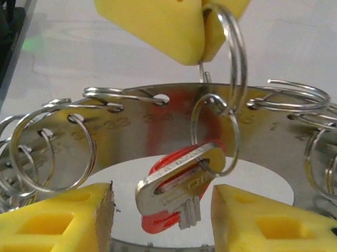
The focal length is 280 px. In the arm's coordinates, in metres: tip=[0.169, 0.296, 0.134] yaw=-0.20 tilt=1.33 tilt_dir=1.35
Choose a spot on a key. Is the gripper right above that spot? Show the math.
Key: at (178, 184)
Going straight down, the gripper lands at: (162, 197)
Error right in the image ~ 0.004 m
Error up in the image ~ -0.002 m
Image right, in the arm's axes = (cos(yaw), sin(yaw)) = (cos(-0.20), sin(-0.20)) = (0.980, -0.199)
Image up, in the arm's axes = (-sin(yaw), cos(yaw)) = (0.199, 0.980)
Move = error right * image right + error up * image up = 0.004 * (0.980, -0.199) + (-0.002) * (0.199, 0.980) = (0.004, -0.003) m
Goal = tip + move = (0.169, 0.296) + (0.004, -0.003) = (0.173, 0.293) m
Distance to move = sqrt(0.004**2 + (-0.003)**2) = 0.005 m
Lined up (within 0.02 m)? 0.005 < 0.02, so yes
